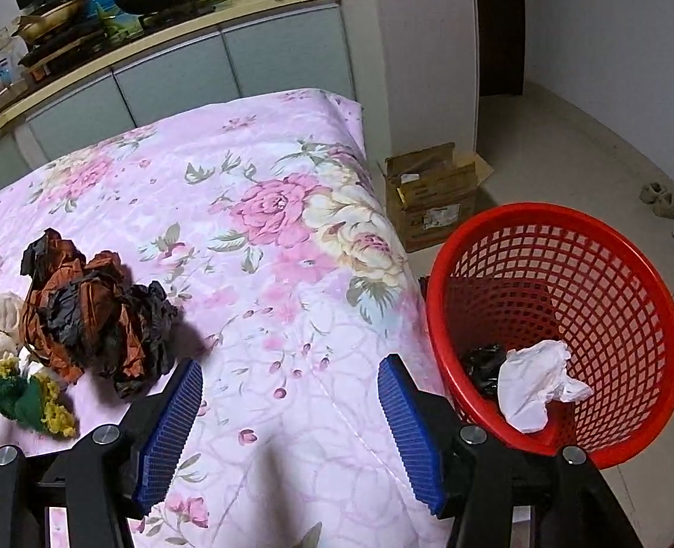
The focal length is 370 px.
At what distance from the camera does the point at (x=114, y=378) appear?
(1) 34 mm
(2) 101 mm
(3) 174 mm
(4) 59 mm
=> 3
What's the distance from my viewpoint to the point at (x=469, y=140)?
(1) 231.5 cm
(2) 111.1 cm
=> 2
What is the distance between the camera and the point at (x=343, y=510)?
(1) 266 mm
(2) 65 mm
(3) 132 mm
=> 3
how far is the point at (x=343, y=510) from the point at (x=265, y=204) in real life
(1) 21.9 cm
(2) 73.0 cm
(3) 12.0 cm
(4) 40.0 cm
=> 1
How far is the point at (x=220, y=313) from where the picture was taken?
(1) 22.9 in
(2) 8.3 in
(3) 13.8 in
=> 2
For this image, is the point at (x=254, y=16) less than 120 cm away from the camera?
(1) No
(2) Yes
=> 2
